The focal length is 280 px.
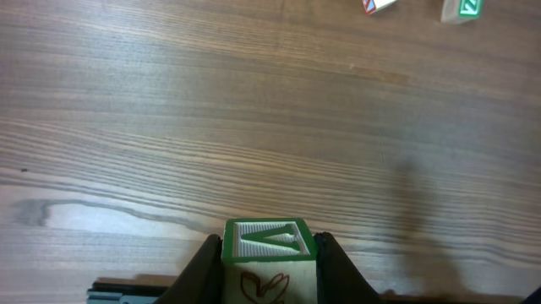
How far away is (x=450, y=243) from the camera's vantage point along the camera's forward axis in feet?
1.440

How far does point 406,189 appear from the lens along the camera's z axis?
16.29 inches

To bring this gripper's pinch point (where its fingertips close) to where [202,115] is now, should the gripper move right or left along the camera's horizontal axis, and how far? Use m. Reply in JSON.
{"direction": "left", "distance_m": 0.092}

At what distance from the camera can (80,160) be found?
1.220 ft

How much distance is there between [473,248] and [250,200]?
0.374 meters

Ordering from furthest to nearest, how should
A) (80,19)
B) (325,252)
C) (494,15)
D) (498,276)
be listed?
(498,276) > (494,15) > (80,19) > (325,252)

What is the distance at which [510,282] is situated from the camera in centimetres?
46.3

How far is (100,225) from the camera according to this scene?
39.2 cm

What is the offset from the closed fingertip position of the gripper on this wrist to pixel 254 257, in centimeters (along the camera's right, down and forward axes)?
(-0.4, -0.3, -1.6)

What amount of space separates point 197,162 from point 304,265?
325mm

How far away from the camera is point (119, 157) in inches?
14.73

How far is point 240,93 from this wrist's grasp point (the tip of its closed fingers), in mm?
298

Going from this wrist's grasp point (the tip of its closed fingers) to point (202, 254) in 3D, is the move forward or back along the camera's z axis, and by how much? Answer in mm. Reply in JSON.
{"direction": "back", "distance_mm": 19}

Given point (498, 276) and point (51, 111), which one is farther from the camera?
point (498, 276)

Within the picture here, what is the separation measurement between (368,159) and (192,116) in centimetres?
25.6

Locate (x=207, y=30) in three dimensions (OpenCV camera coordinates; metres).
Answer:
(-0.082, -0.157, 0.352)

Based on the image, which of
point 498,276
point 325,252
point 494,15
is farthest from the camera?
point 498,276

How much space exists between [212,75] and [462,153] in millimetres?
382

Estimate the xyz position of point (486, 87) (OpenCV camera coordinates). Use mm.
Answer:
(310, -95, 391)

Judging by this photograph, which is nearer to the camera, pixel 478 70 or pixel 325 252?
pixel 325 252

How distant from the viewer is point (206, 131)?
374mm

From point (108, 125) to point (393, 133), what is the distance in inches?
15.57

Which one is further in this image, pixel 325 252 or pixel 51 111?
pixel 51 111

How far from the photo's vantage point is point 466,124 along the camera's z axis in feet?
1.314

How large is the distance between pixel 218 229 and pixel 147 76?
0.767ft

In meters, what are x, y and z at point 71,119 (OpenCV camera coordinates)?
(-0.266, -0.044, 0.361)

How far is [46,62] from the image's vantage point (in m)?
0.346
